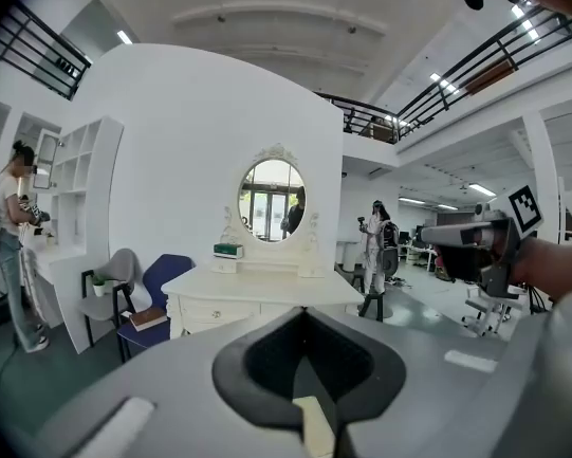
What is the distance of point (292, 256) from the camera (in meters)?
1.03

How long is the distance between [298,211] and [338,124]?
73.2cm

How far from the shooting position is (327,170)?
103.2cm

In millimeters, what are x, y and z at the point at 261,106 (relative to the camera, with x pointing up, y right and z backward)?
(875, -188, -984)

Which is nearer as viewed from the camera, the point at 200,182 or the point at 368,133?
the point at 200,182

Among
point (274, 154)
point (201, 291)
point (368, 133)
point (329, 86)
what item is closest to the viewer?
point (201, 291)

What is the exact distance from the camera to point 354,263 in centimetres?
332.9

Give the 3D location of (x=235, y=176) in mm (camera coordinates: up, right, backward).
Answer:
(343, -332, -997)

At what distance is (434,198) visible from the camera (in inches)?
161.37

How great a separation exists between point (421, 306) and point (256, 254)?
2.57m

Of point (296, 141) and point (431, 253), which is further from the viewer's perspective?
point (431, 253)

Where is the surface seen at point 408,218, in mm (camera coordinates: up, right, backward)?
(383, 4077, -4434)

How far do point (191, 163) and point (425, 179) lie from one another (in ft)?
15.25

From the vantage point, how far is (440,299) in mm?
2197

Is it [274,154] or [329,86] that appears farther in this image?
[329,86]

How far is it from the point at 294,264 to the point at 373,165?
2771mm

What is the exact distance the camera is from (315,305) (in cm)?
63.2

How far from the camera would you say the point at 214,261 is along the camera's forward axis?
0.91 m

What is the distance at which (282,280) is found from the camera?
86.3 centimetres

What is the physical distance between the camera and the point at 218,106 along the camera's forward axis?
3.209 ft

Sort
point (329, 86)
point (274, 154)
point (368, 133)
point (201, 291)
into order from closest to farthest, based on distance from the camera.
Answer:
point (201, 291)
point (274, 154)
point (368, 133)
point (329, 86)

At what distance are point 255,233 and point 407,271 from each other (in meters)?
5.14

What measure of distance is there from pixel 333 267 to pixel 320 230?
11.09 inches
